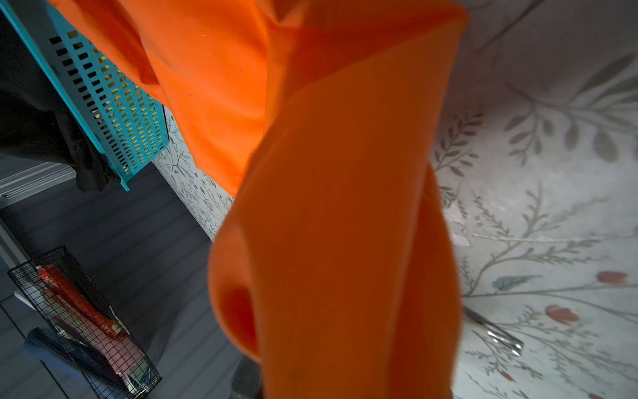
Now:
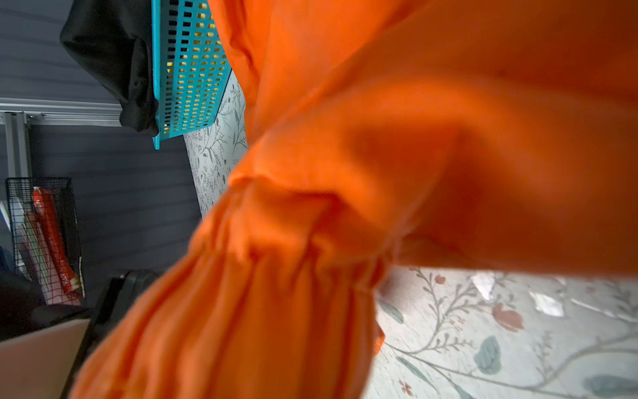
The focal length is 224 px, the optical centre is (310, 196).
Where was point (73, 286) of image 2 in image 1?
[116, 331]
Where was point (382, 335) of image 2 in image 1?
hidden
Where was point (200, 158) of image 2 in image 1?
[173, 175]
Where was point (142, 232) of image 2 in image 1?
[153, 261]
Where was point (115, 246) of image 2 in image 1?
[135, 282]
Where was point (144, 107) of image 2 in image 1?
[94, 166]
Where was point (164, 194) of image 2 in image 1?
[157, 219]
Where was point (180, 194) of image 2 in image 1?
[171, 212]
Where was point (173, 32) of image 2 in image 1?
[84, 88]
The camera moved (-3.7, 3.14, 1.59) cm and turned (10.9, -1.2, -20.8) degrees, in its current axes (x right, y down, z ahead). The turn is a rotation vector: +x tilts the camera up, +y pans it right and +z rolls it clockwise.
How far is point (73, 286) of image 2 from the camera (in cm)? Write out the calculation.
Same point in image 1: (116, 331)
Lens distortion: small, but non-square pixels can throw off triangulation
Estimated depth ≈ 45.5 cm
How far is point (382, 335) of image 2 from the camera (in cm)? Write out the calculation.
Same point in image 1: hidden, so can't triangulate
Estimated depth ≈ 18.2 cm
